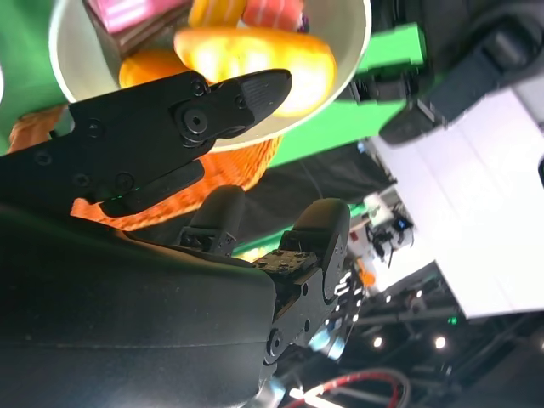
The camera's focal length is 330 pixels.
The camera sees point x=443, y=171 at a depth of 2.1 meters.
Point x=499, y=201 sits 1.8 meters from the camera.
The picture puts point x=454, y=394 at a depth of 3.5 meters.
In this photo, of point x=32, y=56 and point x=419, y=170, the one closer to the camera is point x=32, y=56.
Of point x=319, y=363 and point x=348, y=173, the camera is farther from point x=319, y=363.
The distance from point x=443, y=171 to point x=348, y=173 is 1.3 meters.
